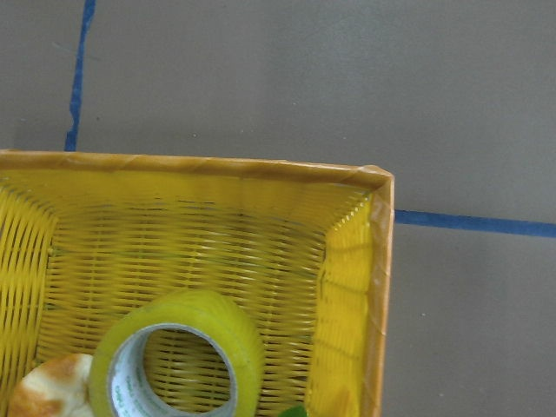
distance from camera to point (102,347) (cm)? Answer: It's about 25.5 centimeters away.
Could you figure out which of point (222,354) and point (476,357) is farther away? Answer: That would be point (476,357).
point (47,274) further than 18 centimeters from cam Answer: Yes
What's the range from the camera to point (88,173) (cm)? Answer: Looks like 26.3 centimeters.
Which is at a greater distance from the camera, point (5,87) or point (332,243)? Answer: Point (5,87) is deeper.
